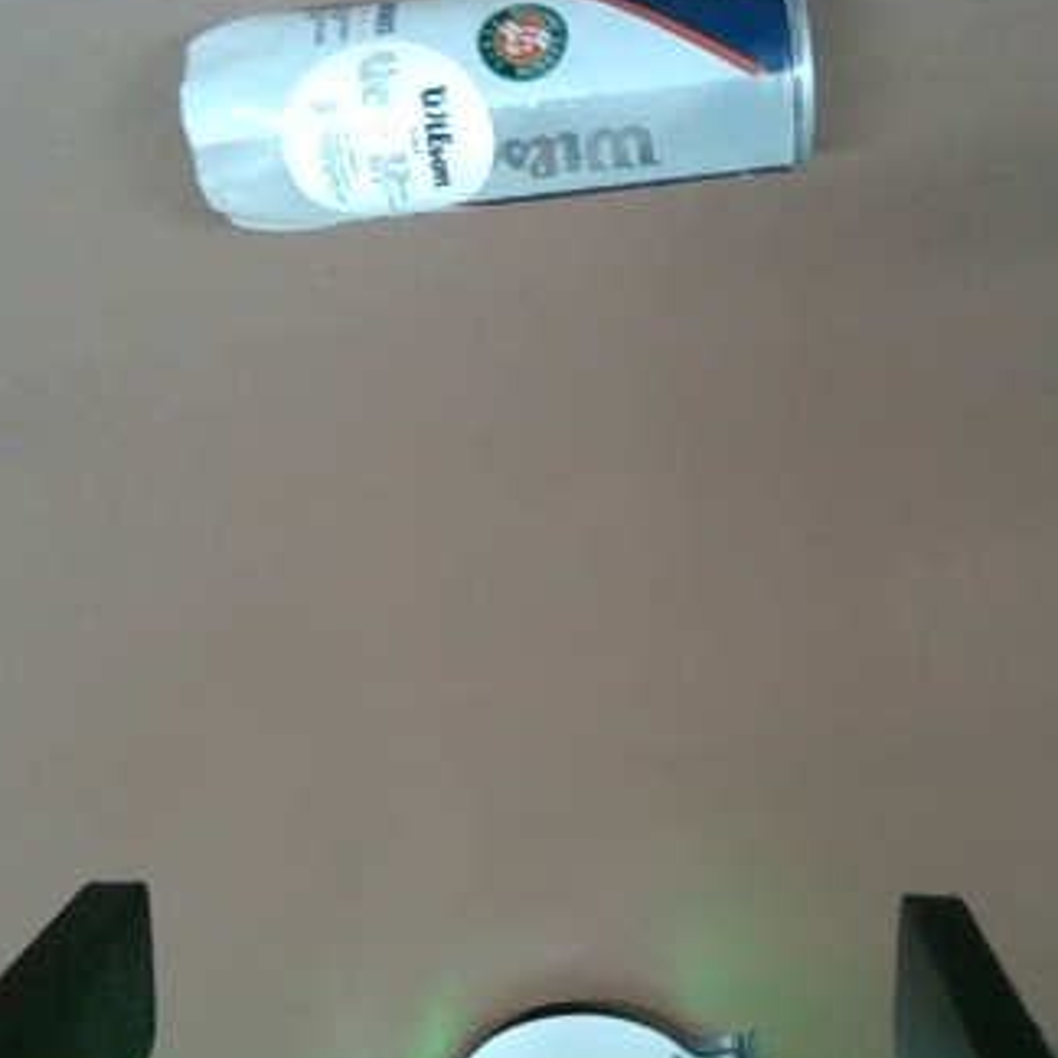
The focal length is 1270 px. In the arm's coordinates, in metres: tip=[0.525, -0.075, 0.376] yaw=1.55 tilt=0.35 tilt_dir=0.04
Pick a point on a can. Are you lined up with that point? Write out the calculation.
Can: at (667, 73)
Spot straight below the gripper: (556, 236)
Gap right in the image ≈ 0.040 m
Gap up in the image ≈ 0.072 m
Image right, in the arm's axes = (cos(yaw), sin(yaw)) = (cos(1.55), sin(1.55)) = (0.021, 1.000)
Image up, in the arm's axes = (-sin(yaw), cos(yaw)) = (-1.000, 0.021)
Move = gap right · image right + gap up · image up = 0.040 · (0.021, 1.000) + 0.072 · (-1.000, 0.021) = (-0.071, 0.042) m
Goal = tip + move = (0.525, -0.075) + (-0.071, 0.042) = (0.454, -0.033) m
Distance to move = √((-0.071)² + 0.042²) = 0.082 m
Lined up (within 0.02 m)? 0.082 ≥ 0.02, so no
